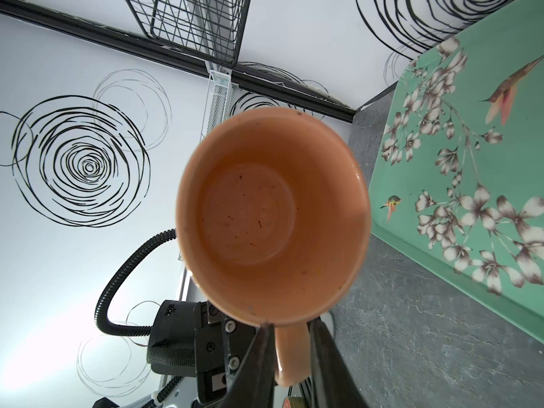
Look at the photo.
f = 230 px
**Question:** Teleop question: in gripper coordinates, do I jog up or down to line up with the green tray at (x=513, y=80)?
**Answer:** Up.

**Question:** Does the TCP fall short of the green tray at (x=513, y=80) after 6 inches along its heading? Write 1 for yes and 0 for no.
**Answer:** 1

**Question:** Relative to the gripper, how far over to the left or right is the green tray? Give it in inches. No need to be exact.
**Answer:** 10 inches right.

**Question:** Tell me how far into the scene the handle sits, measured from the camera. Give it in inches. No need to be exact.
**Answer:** 4 inches.

